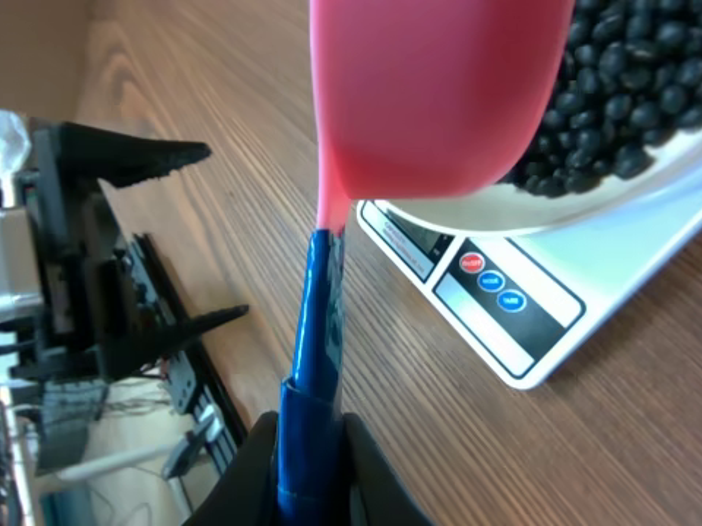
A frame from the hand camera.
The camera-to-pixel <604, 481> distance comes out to 23.4 cm.
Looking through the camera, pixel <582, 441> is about 24.0 cm away.
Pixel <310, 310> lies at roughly 7.8 cm from the camera.
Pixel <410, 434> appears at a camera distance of 31.6 cm.
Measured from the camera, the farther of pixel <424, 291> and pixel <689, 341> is pixel <424, 291>.
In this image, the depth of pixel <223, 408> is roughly 46.8 cm.
